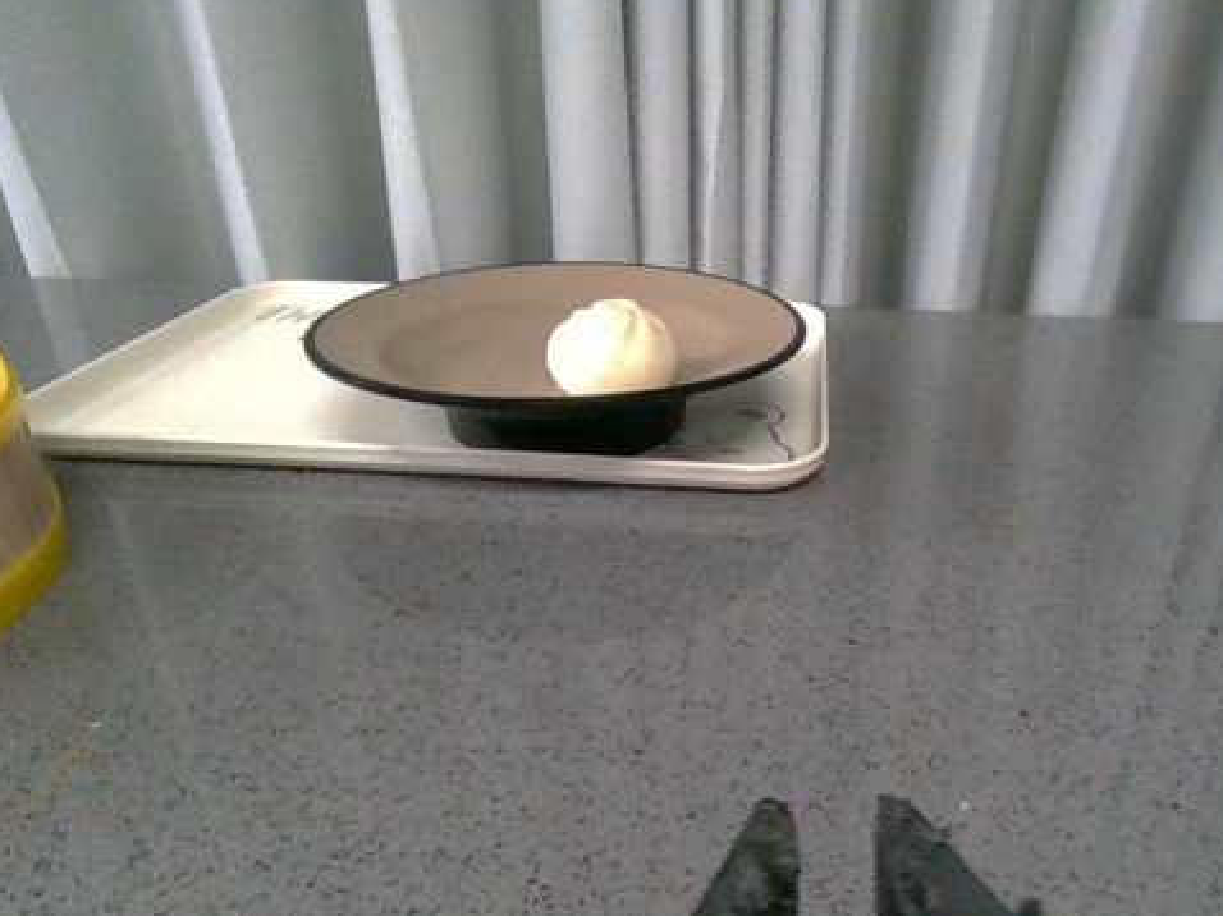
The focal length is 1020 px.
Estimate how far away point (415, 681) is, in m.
0.312
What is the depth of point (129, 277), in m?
0.760
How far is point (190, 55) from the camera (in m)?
0.644
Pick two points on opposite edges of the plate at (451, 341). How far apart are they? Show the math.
Actual size: about 19.8 cm
Edges: (310, 358), (789, 358)
Apparent size = 789 - 310 = 479 px
